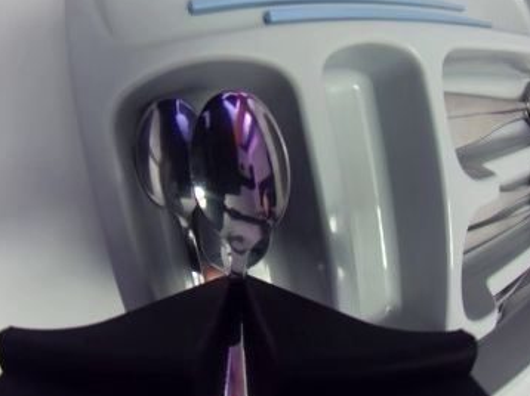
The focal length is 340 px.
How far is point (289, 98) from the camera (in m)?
0.102
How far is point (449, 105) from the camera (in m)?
0.156
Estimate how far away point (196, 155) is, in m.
0.088
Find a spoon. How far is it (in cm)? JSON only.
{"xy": [240, 167], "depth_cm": 8.5}
